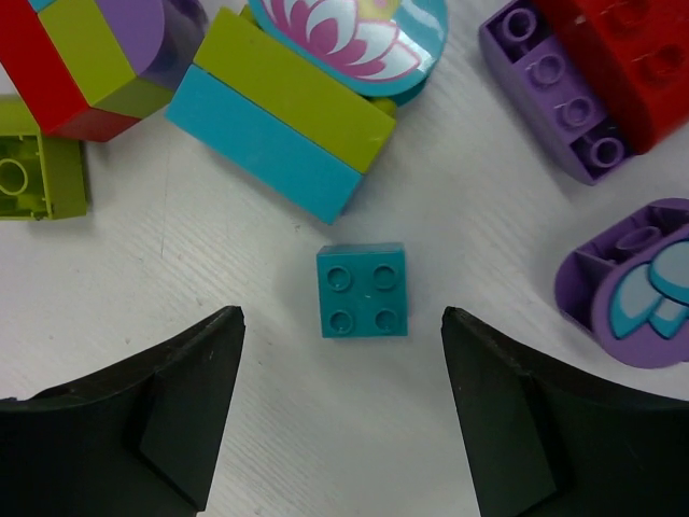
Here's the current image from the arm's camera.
If this image were projected onto a thin translucent screen, which side of the small lime green single-stud brick located at (238, 53) would the little teal brick located at (362, 277) seem to be on, right or left, to someone standing behind the screen? left
Reading the photo as a north-up map, which of the purple brick located at (567, 119) or the little teal brick located at (362, 277) would you reach first when walking in from its southern edge? the little teal brick
Which of the little teal brick located at (362, 277) or the small lime green single-stud brick located at (238, 53) leaves more empty space between itself and the top of the image? the little teal brick
Does nudging the little teal brick located at (362, 277) on its left side, as the camera sees it, move it farther or closer, relative to the purple brick located at (567, 119)? closer
Nudge the small lime green single-stud brick located at (238, 53) a little rightward in the picture: are the purple brick located at (567, 119) and the small lime green single-stud brick located at (238, 53) then closer together or further apart? closer together
